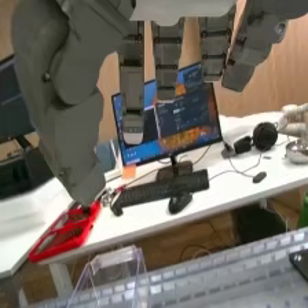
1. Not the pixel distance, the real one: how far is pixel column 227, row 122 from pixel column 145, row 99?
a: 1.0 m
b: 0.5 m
b
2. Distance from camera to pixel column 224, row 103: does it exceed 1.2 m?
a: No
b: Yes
b
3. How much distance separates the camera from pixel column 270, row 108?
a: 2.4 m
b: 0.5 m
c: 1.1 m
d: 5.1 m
a
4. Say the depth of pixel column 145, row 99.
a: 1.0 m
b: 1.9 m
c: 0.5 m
a
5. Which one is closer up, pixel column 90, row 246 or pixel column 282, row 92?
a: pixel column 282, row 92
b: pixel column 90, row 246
b
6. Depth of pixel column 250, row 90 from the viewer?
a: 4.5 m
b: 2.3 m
b
